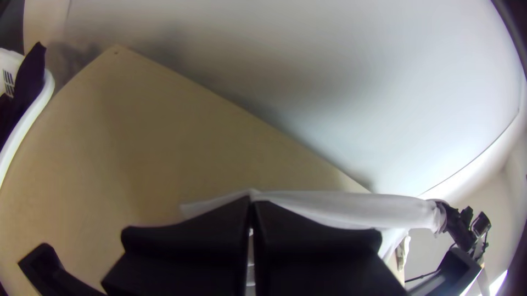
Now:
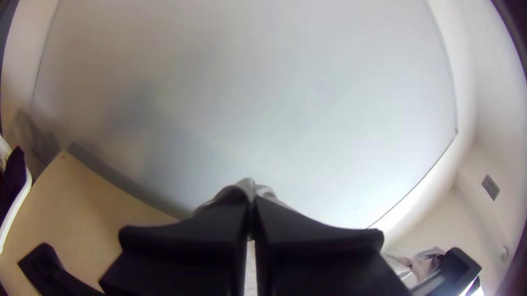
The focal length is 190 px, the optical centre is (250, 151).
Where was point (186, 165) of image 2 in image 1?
[317, 70]
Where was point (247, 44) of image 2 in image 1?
out of view
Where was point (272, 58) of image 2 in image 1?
out of view
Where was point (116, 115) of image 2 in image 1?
out of view
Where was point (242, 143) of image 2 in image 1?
[388, 52]
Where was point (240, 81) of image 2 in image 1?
out of view
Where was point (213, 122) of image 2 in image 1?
[361, 17]
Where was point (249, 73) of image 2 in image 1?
out of view
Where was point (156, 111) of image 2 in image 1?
out of view
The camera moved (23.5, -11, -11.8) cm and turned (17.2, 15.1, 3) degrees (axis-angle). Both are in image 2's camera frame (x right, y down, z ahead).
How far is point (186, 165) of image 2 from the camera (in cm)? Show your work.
Match in image 1: (317, 70)
Lens distortion: too large to triangulate
Depth by eye ≈ 57.2 cm
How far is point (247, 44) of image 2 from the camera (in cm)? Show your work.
Match in image 1: out of view, so can't triangulate
Depth by eye ≈ 40.7 cm
